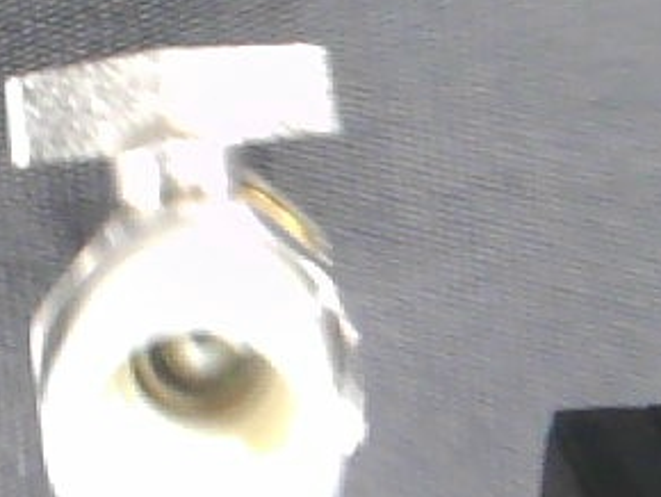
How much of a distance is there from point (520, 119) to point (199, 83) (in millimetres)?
69

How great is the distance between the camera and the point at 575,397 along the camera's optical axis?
222 millimetres

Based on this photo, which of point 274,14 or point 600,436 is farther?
point 274,14

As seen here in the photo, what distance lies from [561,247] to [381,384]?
42 millimetres

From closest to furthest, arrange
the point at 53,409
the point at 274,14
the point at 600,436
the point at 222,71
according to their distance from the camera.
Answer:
1. the point at 600,436
2. the point at 53,409
3. the point at 222,71
4. the point at 274,14

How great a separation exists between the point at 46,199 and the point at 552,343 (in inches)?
3.87

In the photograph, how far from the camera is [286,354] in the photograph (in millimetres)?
142

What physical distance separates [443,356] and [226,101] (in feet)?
0.25

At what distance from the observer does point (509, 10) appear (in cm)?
20.5

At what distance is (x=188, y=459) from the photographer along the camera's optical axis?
149mm

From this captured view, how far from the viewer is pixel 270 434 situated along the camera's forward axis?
149 mm

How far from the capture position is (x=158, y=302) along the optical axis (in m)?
0.14

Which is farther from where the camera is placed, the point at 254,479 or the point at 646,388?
the point at 646,388

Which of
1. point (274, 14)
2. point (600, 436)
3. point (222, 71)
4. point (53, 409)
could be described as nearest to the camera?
point (600, 436)

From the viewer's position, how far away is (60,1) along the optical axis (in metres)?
0.20

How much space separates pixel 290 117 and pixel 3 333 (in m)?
0.08

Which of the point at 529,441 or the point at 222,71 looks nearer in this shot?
the point at 222,71

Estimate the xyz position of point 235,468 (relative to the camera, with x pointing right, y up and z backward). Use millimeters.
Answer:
(-12, -28, -148)

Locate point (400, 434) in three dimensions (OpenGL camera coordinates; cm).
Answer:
(1.3, -3.5, -22.1)

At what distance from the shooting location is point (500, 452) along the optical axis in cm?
22.1

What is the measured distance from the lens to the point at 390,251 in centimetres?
21.3

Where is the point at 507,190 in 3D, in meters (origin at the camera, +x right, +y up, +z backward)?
(0.032, 0.011, -0.210)

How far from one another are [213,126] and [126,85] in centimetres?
1.5
